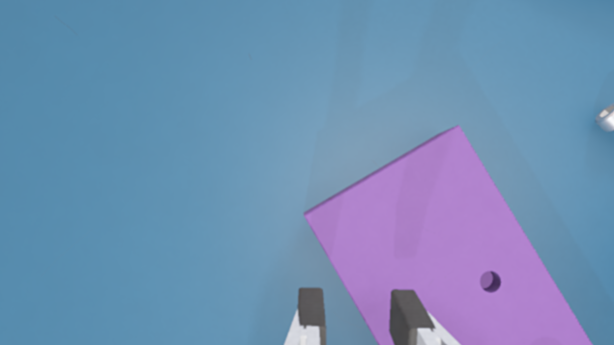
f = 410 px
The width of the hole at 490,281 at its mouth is 0.8cm.
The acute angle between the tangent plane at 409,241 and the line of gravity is 90 deg.
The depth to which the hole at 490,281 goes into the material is 0.7cm.
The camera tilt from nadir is 3 deg.
